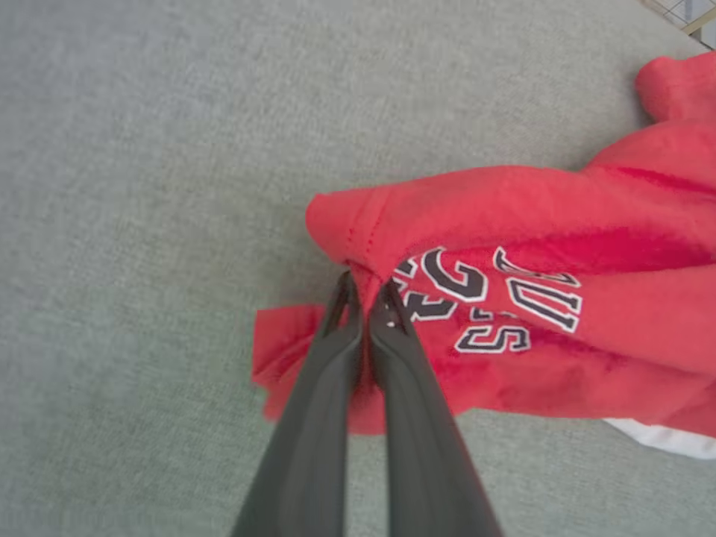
For this image, determine the depth of point 626,259.

Approximately 16.3 centimeters

what's the real distance point 558,465 to point 641,362

Approximately 6.0 centimeters

For my depth test, please say which of point 558,465 and point 105,203 is the farther object.

Point 558,465

I'm checking: point 120,151 further than 30 centimeters from the camera? Write 1 for yes and 0 for no.

0

